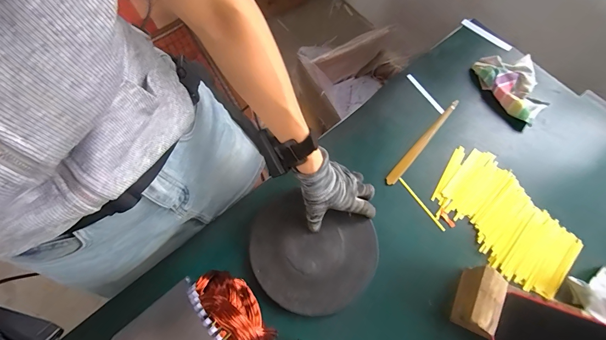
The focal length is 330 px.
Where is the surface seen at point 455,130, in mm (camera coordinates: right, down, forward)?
(274, -72, 591)

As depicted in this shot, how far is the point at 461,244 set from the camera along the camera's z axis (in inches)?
20.69

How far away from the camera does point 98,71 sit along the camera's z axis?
20.5 centimetres

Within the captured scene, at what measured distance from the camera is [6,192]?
0.20m

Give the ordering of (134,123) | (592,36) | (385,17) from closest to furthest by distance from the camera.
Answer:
1. (134,123)
2. (592,36)
3. (385,17)

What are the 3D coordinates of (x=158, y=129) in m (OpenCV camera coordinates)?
(-0.152, -0.043, 0.344)

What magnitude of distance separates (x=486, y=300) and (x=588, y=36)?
120.3 cm

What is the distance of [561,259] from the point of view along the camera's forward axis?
509 mm

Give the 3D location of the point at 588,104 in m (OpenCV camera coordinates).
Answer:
(0.531, -0.122, 0.611)

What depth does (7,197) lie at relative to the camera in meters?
0.21

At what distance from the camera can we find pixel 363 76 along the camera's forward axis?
1253 mm

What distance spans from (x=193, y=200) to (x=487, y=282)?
1.404 ft

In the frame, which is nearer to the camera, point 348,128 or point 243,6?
point 243,6

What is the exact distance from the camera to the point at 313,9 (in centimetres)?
153.5

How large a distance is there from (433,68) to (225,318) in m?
0.57

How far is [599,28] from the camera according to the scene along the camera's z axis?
109.6 cm

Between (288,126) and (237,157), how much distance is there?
0.22 m

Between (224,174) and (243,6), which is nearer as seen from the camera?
(243,6)

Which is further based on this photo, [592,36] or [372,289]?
[592,36]

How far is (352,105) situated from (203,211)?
80.2cm

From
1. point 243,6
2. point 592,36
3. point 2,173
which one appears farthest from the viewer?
point 592,36

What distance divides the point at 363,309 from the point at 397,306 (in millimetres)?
53

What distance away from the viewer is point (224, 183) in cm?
58.9
